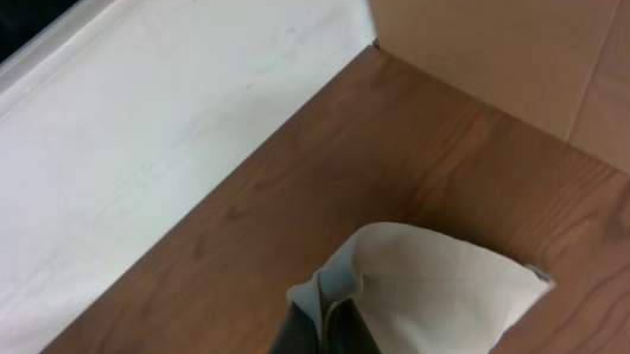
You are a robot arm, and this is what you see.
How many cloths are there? There is one cloth.
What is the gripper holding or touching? The gripper is pinching a piece of whitish cloth.
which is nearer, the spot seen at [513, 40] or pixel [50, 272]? spot seen at [513, 40]
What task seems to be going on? Picking up or moving a cloth
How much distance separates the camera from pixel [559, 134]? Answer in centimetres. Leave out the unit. 59.3
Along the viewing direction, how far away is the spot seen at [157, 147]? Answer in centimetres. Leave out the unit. 64.0
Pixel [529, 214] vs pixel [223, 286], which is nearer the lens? pixel [529, 214]
